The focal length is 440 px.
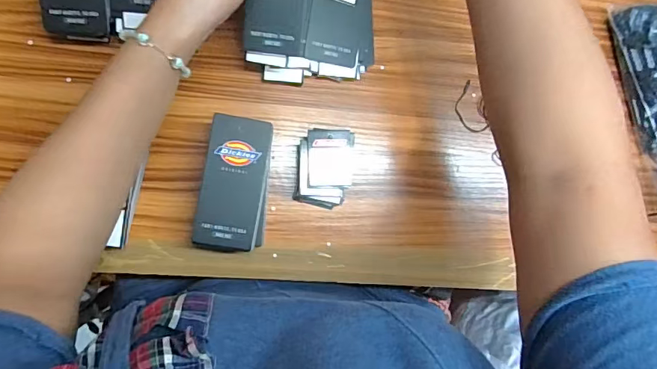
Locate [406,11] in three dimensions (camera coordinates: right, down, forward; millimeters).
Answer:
(76, -168, 425)

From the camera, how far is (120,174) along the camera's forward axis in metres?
0.31

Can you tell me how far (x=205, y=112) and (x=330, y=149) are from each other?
0.12 m

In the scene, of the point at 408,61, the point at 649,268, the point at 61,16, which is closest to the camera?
the point at 649,268

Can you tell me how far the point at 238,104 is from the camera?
1.315 ft

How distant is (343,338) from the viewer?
0.24 metres

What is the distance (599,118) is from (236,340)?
247mm

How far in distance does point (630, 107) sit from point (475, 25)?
0.27m

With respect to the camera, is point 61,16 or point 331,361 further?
point 61,16

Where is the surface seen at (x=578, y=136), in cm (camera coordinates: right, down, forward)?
(15.0, -2.9, 26.3)

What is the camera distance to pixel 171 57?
0.29 m

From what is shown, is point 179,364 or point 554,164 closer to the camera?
point 179,364

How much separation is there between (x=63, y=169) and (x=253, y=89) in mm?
177

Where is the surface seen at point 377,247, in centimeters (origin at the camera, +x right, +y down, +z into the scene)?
(4.7, 6.1, 42.0)

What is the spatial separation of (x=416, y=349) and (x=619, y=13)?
0.42 meters

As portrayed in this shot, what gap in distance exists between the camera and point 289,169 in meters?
0.41

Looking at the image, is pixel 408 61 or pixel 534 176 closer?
pixel 534 176

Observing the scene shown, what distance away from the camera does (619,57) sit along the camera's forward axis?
45.3 centimetres

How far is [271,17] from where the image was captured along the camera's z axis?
0.37 m

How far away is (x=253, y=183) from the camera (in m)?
0.37

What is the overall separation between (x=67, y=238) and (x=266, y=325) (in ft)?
0.48

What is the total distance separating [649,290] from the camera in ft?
0.70

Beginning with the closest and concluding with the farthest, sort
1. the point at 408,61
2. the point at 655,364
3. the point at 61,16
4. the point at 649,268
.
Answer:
the point at 655,364 < the point at 649,268 < the point at 61,16 < the point at 408,61
